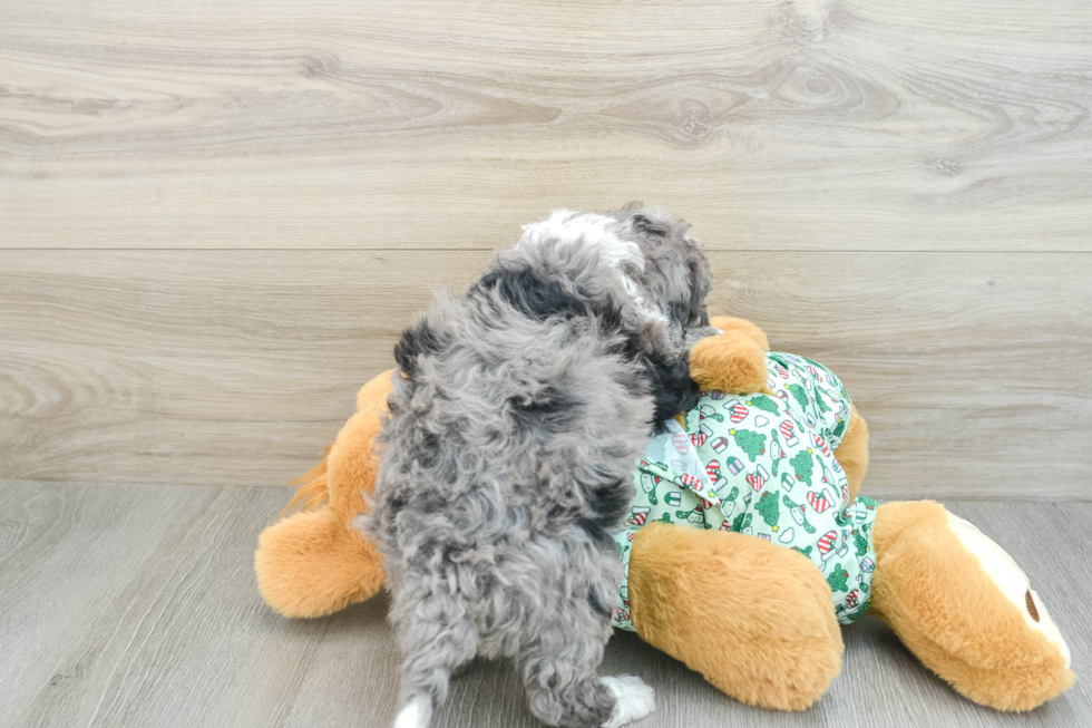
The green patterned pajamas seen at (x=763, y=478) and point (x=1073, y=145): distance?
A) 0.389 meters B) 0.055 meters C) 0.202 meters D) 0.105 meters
A)

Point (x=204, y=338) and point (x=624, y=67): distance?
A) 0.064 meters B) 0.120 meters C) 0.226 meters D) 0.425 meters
D)

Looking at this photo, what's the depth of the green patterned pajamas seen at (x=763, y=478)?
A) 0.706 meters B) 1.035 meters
A)

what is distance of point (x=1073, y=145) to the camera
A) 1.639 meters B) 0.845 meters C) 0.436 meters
B)

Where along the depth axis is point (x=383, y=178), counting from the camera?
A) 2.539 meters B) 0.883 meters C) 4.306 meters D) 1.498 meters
B)

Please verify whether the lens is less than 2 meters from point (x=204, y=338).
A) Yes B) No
A)

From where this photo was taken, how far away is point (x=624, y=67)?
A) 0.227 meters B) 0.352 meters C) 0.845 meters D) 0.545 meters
C)

